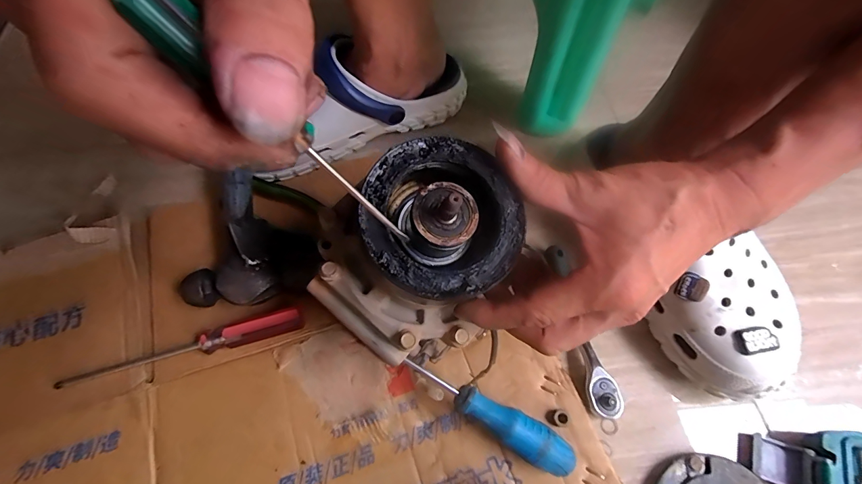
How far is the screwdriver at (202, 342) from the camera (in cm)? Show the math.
Opposite edges: (55, 388), (302, 316)
Actual size across the line of sight ~ 21.4 cm
Size in the image = sqrt((302 - 55)**2 + (388 - 316)**2) = 257 px
Focal length ~ 380 px
Depth = focal length * actual size / size in the image = 380 * 21.4 / 257 = 31.6 cm
